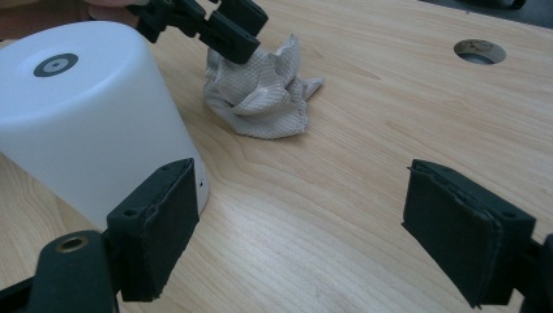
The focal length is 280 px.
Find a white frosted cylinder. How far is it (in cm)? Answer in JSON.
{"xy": [93, 129], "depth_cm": 11.6}
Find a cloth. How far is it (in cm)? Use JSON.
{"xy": [258, 93], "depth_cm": 23.0}
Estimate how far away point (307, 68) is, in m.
0.31
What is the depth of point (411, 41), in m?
0.33
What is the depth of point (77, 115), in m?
0.11
